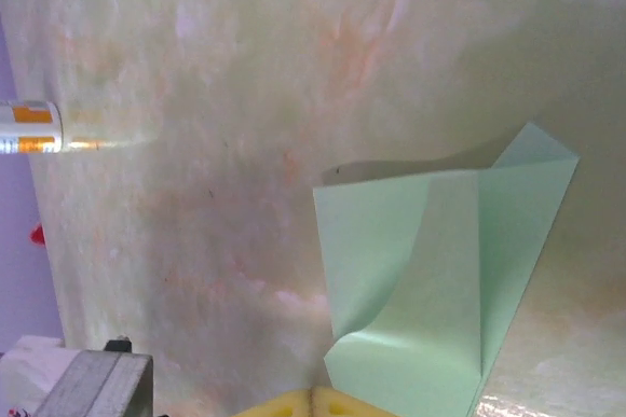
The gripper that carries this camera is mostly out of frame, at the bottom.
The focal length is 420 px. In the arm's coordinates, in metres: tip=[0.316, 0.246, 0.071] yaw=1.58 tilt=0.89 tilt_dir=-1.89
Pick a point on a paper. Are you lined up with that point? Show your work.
Paper: at (431, 254)
Spot straight below the gripper: (451, 337)
Gap right in the image ≈ -0.008 m
Gap up in the image ≈ 0.025 m
Image right, in the arm's axes = (cos(yaw), sin(yaw)) = (cos(1.58), sin(1.58)) = (-0.009, 1.000)
Image up, in the arm's axes = (-sin(yaw), cos(yaw)) = (-1.000, -0.009)
Move = gap right * image right + gap up * image up = -0.008 * (-0.009, 1.000) + 0.025 * (-1.000, -0.009) = (-0.025, -0.008) m
New position = tip + move = (0.316, 0.246) + (-0.025, -0.008) = (0.291, 0.238) m
Distance to move = sqrt((-0.025)^2 + (-0.008)^2) = 0.026 m
Lined up (within 0.02 m)? 0.026 >= 0.02, so no
